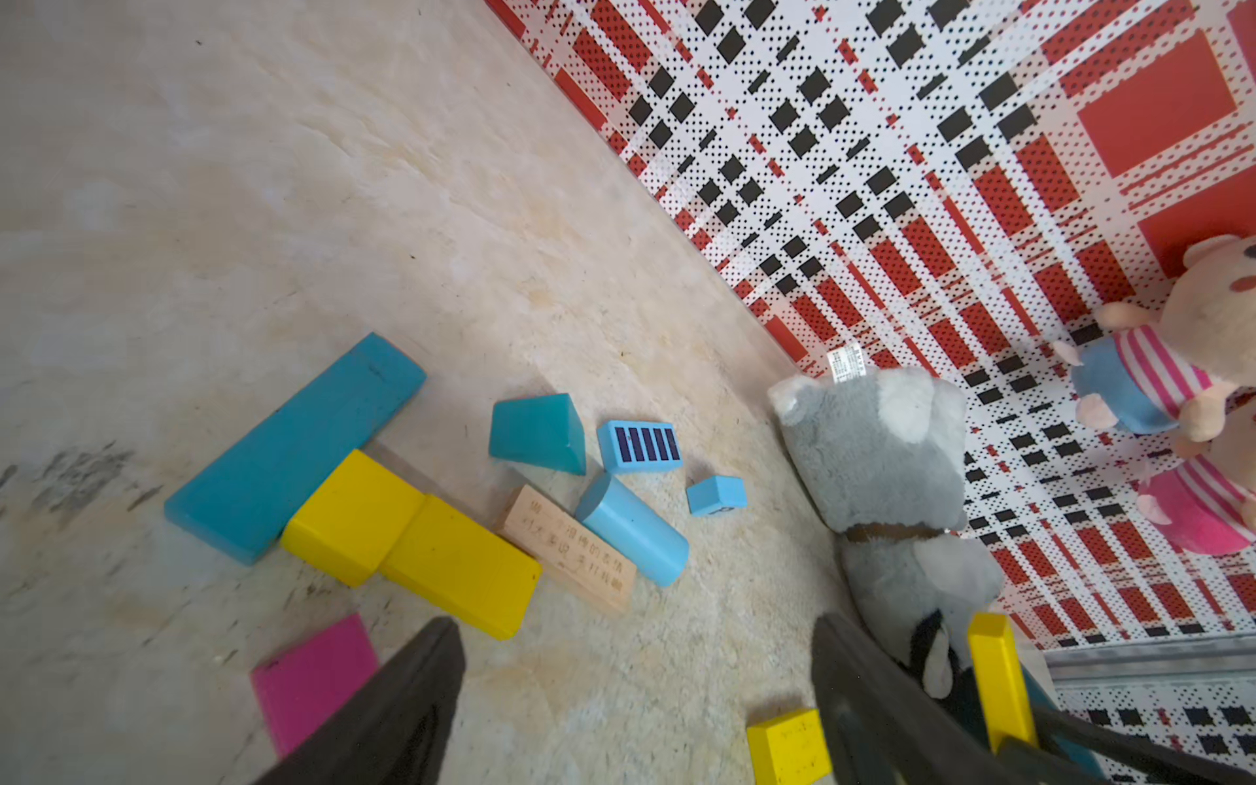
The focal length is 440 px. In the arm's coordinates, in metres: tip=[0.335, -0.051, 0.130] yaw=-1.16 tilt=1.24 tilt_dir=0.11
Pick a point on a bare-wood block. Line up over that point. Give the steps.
Bare-wood block: at (591, 568)
Going straight down, the gripper lands at: (433, 686)
Gap right in the picture ≈ 0.057 m
Gap up in the picture ≈ 0.048 m
Picture right, in the arm's axes = (cos(yaw), sin(yaw)) = (cos(-1.16), sin(-1.16)) = (0.399, -0.917)
Picture up, in the arm's axes = (-sin(yaw), cos(yaw)) = (0.917, 0.399)
Move = gap right · picture right + gap up · picture up = 0.057 · (0.399, -0.917) + 0.048 · (0.917, 0.399) = (0.067, -0.033) m
Target = tip + move = (0.335, -0.051) + (0.067, -0.033) = (0.402, -0.084) m
Distance to move = √(0.067² + (-0.033)²) = 0.075 m
Lined up before the move (within 0.02 m)? 0.075 ≥ 0.02, so no
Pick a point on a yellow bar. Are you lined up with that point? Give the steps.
Yellow bar: at (996, 663)
Going straight down, the gripper lands at: (433, 686)
Gap right in the picture ≈ 0.222 m
Gap up in the picture ≈ 0.012 m
Picture right, in the arm's axes = (cos(yaw), sin(yaw)) = (cos(-1.16), sin(-1.16)) = (0.399, -0.917)
Picture up, in the arm's axes = (-sin(yaw), cos(yaw)) = (0.917, 0.399)
Move = gap right · picture right + gap up · picture up = 0.222 · (0.399, -0.917) + 0.012 · (0.917, 0.399) = (0.100, -0.199) m
Target = tip + move = (0.335, -0.051) + (0.100, -0.199) = (0.435, -0.250) m
Distance to move = √(0.100² + (-0.199)²) = 0.223 m
Lined up (within 0.02 m)? 0.223 ≥ 0.02, so no
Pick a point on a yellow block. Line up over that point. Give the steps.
Yellow block: at (342, 532)
Going straight down, the gripper lands at: (433, 686)
Gap right in the picture ≈ -0.051 m
Gap up in the picture ≈ 0.035 m
Picture right, in the arm's axes = (cos(yaw), sin(yaw)) = (cos(-1.16), sin(-1.16)) = (0.399, -0.917)
Picture up, in the arm's axes = (-sin(yaw), cos(yaw)) = (0.917, 0.399)
Move = gap right · picture right + gap up · picture up = -0.051 · (0.399, -0.917) + 0.035 · (0.917, 0.399) = (0.012, 0.061) m
Target = tip + move = (0.335, -0.051) + (0.012, 0.061) = (0.347, 0.010) m
Distance to move = √(0.012² + 0.061²) = 0.062 m
Lined up before the move (within 0.02 m)? 0.062 ≥ 0.02, so no
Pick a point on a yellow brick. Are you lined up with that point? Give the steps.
Yellow brick: at (787, 740)
Going straight down, the gripper lands at: (433, 686)
Gap right in the picture ≈ 0.199 m
Gap up in the picture ≈ -0.015 m
Picture right, in the arm's axes = (cos(yaw), sin(yaw)) = (cos(-1.16), sin(-1.16)) = (0.399, -0.917)
Picture up, in the arm's axes = (-sin(yaw), cos(yaw)) = (0.917, 0.399)
Move = gap right · picture right + gap up · picture up = 0.199 · (0.399, -0.917) + (-0.015) · (0.917, 0.399) = (0.066, -0.188) m
Target = tip + move = (0.335, -0.051) + (0.066, -0.188) = (0.401, -0.239) m
Distance to move = √(0.066² + (-0.188)²) = 0.199 m
Lined up (within 0.02 m)? 0.199 ≥ 0.02, so no
